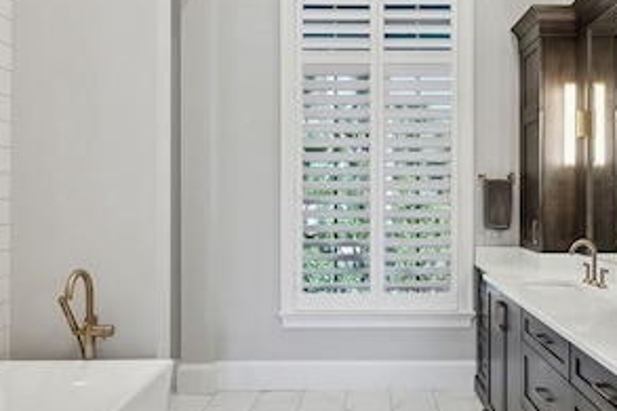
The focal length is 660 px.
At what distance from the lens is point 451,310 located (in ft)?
14.4

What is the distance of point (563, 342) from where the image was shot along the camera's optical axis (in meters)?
2.25

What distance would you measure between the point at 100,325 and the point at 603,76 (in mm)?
2892

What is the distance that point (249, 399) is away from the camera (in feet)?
14.2

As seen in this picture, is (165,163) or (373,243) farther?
(373,243)

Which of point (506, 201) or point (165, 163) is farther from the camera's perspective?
point (506, 201)

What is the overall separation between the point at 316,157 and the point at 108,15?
167 centimetres

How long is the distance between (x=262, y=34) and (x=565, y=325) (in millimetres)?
2958

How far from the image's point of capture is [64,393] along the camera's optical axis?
2889 millimetres

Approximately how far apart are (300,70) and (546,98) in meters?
1.61

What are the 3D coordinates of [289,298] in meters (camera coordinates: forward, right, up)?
(4.46, -0.11, -0.61)

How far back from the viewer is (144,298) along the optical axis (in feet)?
10.6

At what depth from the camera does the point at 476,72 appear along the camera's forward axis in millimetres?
4398

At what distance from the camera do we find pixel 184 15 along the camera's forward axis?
14.6 feet

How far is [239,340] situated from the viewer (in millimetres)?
4537

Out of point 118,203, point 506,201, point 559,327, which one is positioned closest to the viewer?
point 559,327

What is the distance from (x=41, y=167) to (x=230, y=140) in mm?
1462

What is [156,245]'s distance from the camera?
10.6 ft

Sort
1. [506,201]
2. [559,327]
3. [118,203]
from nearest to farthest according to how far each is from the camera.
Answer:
[559,327] < [118,203] < [506,201]

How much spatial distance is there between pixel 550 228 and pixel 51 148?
2734 mm

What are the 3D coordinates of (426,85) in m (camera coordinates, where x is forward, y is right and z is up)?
(4.36, 0.80, 0.81)

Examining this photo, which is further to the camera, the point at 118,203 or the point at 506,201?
the point at 506,201

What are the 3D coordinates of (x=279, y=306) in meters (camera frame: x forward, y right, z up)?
(4.49, -0.18, -0.67)
